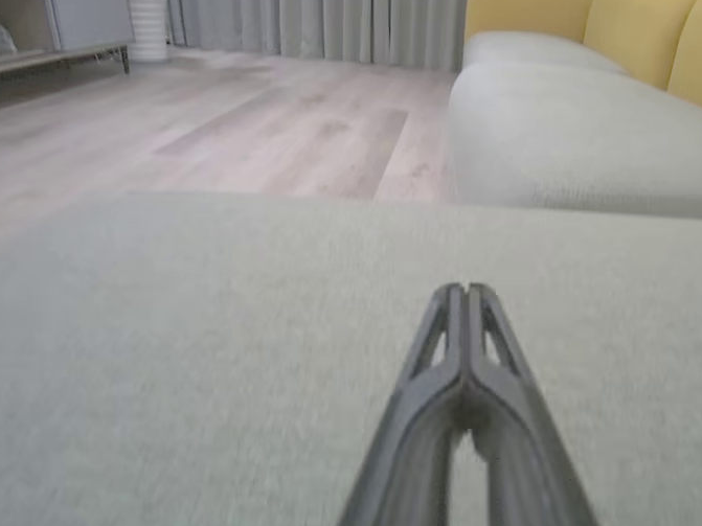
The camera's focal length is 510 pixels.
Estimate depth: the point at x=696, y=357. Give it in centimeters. Roughly 23.3 cm
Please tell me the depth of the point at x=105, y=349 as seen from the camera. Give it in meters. Roughly 0.277 m
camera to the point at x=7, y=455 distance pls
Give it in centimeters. Roughly 22.4 cm
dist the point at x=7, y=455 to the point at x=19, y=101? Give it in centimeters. Roughly 245.7 cm
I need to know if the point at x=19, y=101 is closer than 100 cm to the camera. No
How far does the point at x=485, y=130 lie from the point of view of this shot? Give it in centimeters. Roughly 89.4 cm
